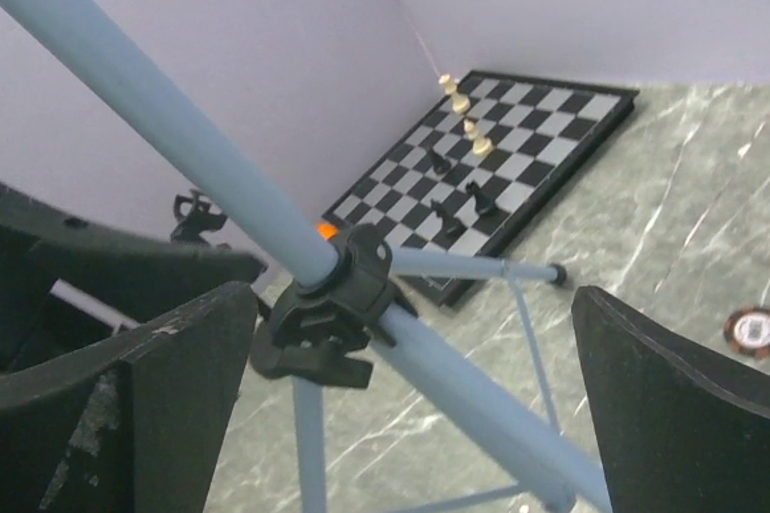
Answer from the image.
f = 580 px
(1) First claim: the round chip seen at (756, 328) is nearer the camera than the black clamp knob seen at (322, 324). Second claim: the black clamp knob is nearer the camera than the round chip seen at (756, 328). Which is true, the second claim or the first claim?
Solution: the second claim
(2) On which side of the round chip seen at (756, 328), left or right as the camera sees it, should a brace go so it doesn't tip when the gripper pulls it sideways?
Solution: left
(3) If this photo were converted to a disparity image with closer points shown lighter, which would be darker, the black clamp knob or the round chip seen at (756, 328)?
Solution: the round chip
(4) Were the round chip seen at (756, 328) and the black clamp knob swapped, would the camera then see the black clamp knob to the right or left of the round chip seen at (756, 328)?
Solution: right
